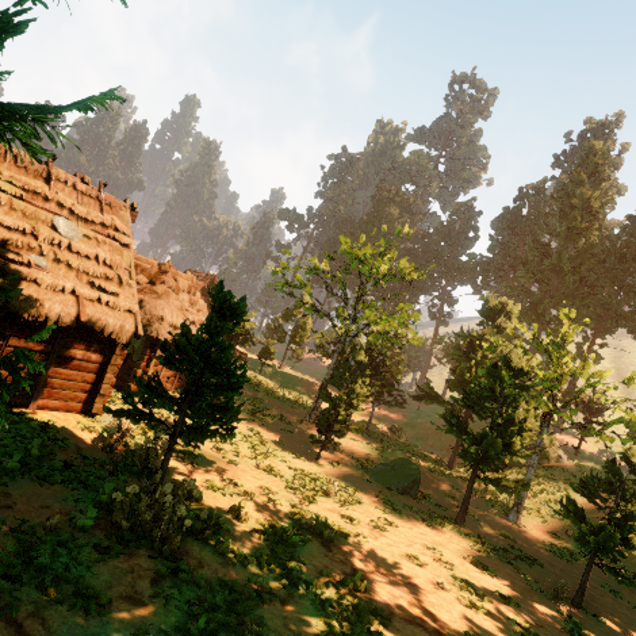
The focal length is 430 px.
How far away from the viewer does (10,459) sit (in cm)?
1052

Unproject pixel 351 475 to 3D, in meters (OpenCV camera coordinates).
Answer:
(1.65, 8.06, 21.92)

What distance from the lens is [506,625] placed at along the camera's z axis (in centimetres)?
1221

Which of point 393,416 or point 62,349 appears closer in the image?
point 62,349

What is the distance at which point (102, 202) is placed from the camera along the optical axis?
17119mm

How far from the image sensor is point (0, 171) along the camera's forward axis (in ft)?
46.0

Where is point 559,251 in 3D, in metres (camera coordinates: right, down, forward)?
(25.76, -7.08, 46.81)

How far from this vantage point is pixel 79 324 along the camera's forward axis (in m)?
13.8

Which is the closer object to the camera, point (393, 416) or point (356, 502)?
point (356, 502)

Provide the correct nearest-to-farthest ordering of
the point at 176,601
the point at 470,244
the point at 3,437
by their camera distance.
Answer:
1. the point at 176,601
2. the point at 3,437
3. the point at 470,244

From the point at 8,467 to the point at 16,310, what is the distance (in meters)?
4.68

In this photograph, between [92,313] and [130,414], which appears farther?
[92,313]

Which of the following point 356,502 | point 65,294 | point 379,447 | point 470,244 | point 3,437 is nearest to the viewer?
point 3,437

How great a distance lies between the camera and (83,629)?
6666mm

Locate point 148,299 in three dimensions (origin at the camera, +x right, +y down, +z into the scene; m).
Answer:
(-8.21, -0.85, 20.75)

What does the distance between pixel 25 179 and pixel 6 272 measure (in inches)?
160

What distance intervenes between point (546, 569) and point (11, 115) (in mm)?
23127

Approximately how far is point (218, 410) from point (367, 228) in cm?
5673

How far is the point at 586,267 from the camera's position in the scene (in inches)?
1807

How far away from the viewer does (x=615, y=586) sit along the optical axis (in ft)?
65.4

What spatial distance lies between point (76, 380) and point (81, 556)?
312 inches

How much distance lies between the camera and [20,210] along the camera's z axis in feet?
45.8

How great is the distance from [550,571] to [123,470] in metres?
17.8
